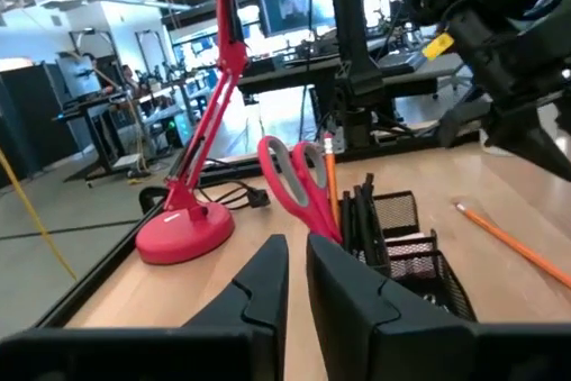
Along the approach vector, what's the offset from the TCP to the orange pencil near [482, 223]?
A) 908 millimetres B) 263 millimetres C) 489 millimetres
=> B)
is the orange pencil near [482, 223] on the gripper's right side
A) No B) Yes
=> B)
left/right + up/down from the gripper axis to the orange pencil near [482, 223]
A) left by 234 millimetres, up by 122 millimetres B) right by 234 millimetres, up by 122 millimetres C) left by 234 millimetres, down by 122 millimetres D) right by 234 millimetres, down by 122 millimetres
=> D)
